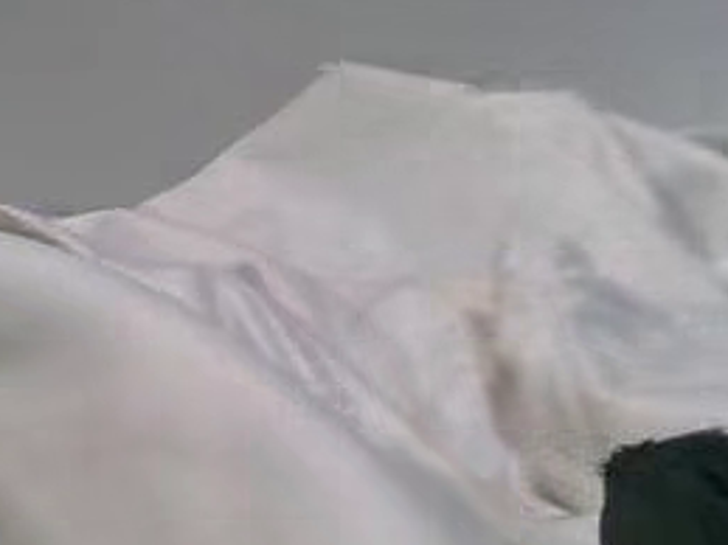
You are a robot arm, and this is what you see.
point (408,130) camera depth (mm) ... 287
measured depth of point (116,453) (mm) ... 120
closest to lens, point (254,543) or point (276,164) ... point (254,543)
